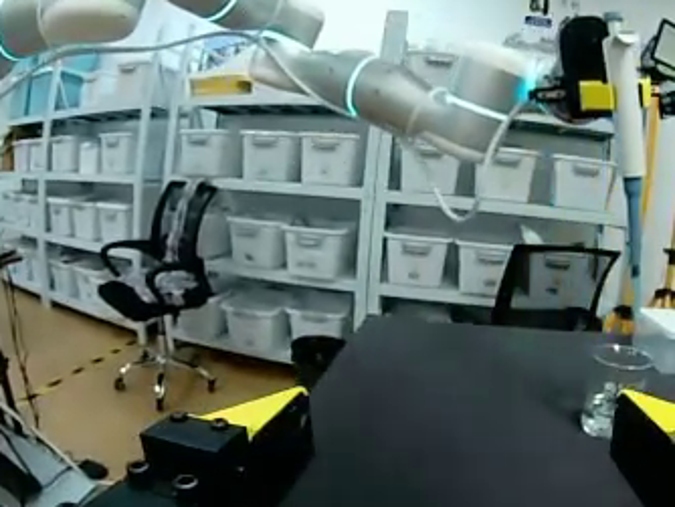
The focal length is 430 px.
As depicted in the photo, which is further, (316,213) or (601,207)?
(316,213)

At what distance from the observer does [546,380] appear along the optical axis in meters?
0.460

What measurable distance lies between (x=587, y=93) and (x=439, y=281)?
1590 mm

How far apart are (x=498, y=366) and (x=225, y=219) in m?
1.897

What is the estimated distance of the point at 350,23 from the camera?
2.309 m

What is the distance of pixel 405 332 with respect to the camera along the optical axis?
0.648m

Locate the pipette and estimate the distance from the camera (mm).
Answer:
(631, 160), 271 mm

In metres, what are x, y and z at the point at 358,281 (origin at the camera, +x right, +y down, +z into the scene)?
(0.095, 0.127, 1.944)

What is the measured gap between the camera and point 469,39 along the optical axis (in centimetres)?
211.3

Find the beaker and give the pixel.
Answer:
(613, 384)

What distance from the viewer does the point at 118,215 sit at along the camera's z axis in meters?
2.343

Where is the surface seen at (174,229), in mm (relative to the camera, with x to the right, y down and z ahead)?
(-794, -109, 1952)

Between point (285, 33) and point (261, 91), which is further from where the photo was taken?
point (261, 91)

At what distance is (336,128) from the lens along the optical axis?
2307 mm

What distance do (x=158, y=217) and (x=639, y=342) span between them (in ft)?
6.832

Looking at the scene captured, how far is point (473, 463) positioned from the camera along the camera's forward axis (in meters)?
0.311

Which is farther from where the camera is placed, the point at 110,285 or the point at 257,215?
the point at 257,215

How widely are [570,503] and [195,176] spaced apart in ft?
7.162

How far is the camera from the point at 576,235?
1.951 metres
